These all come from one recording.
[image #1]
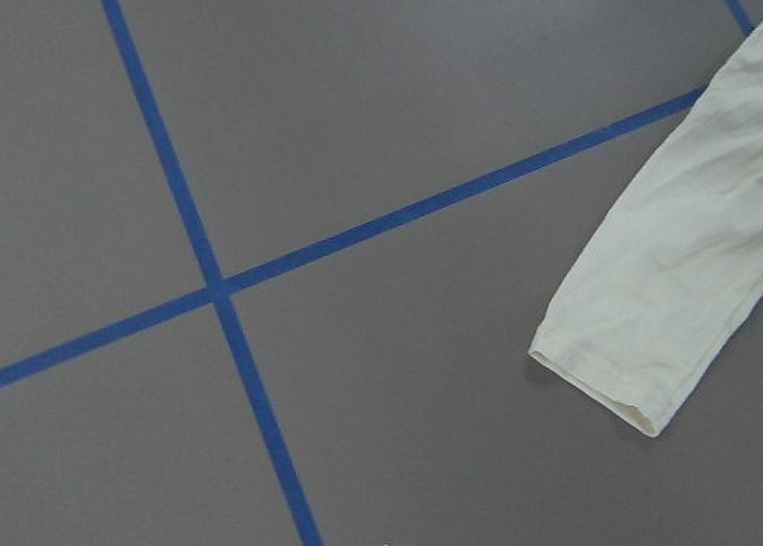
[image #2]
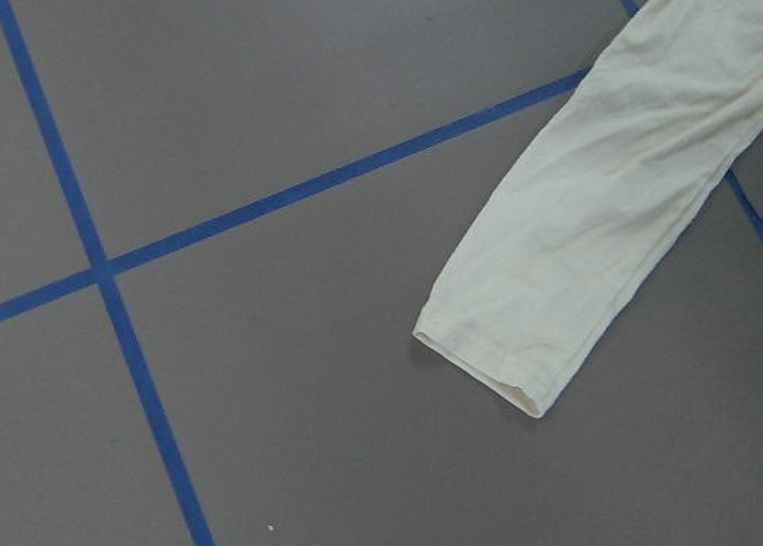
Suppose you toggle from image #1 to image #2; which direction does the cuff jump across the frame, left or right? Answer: Left
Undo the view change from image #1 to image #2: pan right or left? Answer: Left
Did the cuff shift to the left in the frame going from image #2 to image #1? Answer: No
